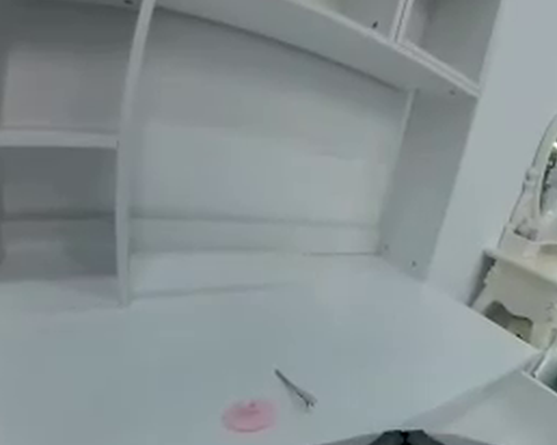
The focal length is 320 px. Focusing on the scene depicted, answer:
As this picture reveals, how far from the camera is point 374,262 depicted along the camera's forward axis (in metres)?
0.910

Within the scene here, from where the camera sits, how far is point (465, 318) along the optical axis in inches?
24.44

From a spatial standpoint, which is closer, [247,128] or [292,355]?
[292,355]

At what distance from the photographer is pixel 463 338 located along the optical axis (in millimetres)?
540

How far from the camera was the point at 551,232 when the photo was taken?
143.8 cm

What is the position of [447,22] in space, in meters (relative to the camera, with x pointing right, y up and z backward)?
(0.416, 0.573, -0.765)

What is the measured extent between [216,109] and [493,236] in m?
1.298

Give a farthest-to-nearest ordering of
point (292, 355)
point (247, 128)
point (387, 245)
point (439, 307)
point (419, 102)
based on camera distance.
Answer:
point (387, 245) → point (419, 102) → point (247, 128) → point (439, 307) → point (292, 355)

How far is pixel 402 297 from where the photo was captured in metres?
0.700

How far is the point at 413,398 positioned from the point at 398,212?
25.14 inches

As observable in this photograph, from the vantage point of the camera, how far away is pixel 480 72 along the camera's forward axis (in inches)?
26.42

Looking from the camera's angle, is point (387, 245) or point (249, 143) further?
point (387, 245)

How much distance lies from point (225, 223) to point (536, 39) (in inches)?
54.99

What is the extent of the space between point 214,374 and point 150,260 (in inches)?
14.65

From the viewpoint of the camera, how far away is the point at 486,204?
1209 millimetres

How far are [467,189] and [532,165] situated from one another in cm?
53.8

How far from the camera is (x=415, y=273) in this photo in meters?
0.850

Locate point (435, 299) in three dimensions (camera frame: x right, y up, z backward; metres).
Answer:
(0.369, -0.183, -0.707)

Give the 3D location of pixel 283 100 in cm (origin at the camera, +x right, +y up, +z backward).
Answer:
(0.3, 28.8, -78.7)

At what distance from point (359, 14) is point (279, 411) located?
29.90 inches

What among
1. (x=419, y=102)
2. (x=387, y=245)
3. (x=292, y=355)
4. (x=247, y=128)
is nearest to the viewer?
(x=292, y=355)

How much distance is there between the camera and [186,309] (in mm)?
555

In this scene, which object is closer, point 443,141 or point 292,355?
point 292,355
